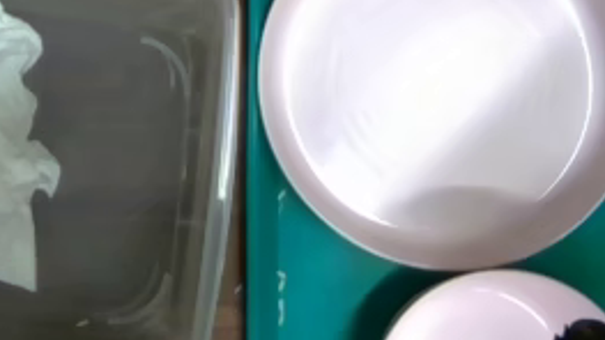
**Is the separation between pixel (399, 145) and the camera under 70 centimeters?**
yes

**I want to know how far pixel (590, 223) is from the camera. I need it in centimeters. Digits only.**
40.6

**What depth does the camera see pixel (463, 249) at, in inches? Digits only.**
15.4

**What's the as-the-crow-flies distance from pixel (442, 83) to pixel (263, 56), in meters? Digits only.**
0.094

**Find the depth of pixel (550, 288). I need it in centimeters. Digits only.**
37.4

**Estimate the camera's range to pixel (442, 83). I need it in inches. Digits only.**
15.6

